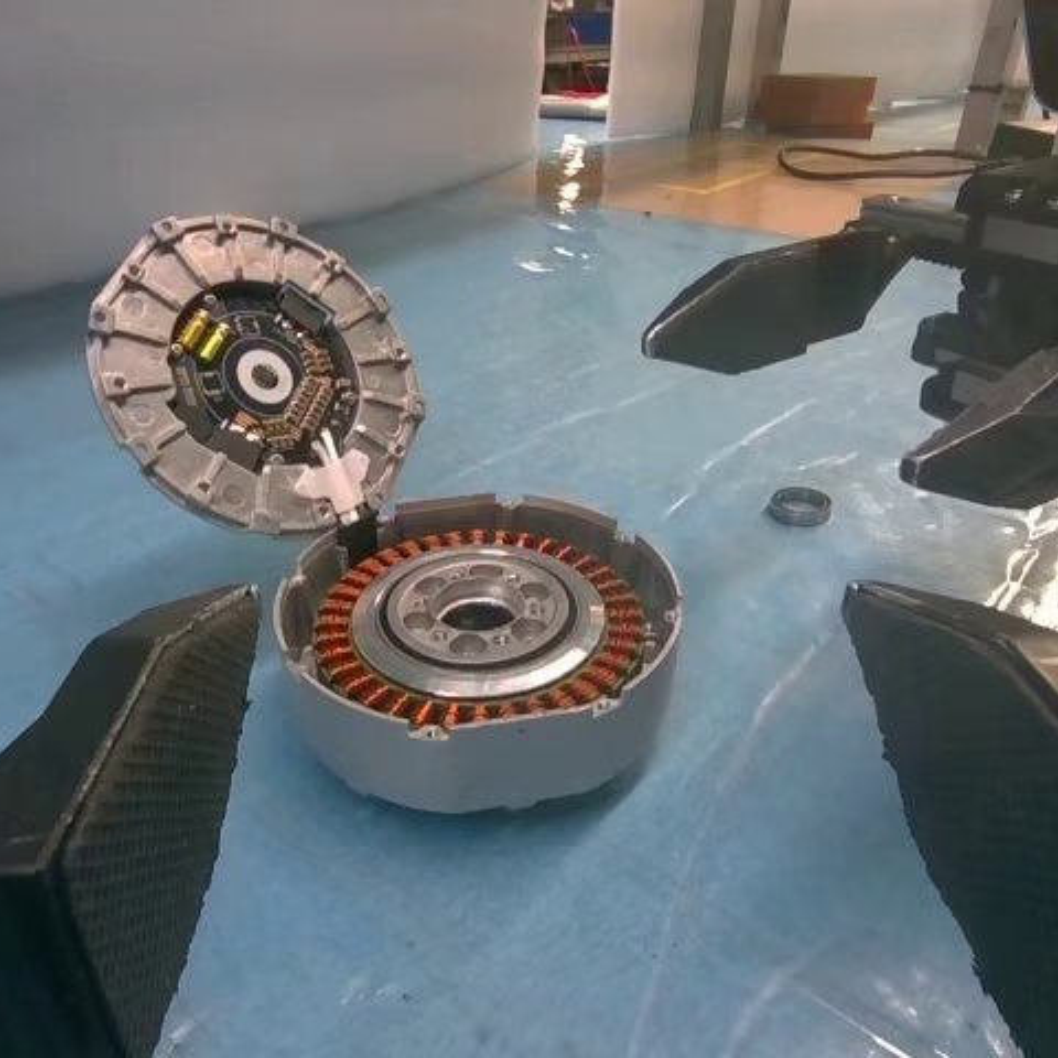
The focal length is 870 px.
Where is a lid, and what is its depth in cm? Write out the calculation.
Position in the image: (241, 347)
Edge pixels: (111, 279), (397, 474)
Size in the image = √((397 − 111)² + (474 − 279)²) = 346 px
Physical size ≈ 8.6 cm
Distance = focal length × physical size ÷ size in the image = 870 × 8.6 ÷ 346 = 21.6 cm
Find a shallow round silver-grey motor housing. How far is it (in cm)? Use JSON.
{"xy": [466, 662], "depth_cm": 18.3}
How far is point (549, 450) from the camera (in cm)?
34.6
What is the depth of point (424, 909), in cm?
17.4
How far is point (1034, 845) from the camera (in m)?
0.069
